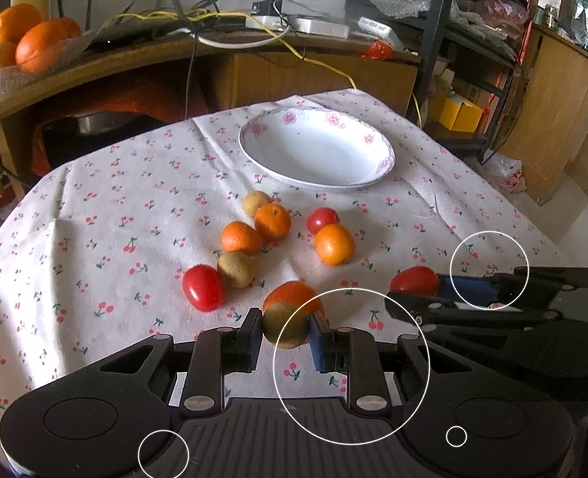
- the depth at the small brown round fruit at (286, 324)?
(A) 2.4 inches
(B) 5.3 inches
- (B) 5.3 inches
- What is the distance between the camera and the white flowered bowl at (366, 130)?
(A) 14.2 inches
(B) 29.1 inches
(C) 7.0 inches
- (A) 14.2 inches
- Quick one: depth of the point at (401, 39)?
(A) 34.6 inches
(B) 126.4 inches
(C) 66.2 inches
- (A) 34.6 inches
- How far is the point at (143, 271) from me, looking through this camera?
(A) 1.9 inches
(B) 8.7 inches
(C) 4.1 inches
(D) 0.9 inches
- (B) 8.7 inches
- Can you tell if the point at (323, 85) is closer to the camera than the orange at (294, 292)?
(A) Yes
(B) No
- (B) No
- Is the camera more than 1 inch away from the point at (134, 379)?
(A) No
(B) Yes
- (B) Yes
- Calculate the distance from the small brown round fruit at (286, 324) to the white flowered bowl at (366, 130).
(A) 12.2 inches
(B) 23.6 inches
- (A) 12.2 inches
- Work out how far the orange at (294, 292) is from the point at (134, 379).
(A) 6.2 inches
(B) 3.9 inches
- (B) 3.9 inches
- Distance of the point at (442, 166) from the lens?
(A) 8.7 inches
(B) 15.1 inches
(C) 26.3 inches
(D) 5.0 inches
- (B) 15.1 inches
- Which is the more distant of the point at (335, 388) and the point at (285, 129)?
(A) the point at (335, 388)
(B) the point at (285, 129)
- (B) the point at (285, 129)
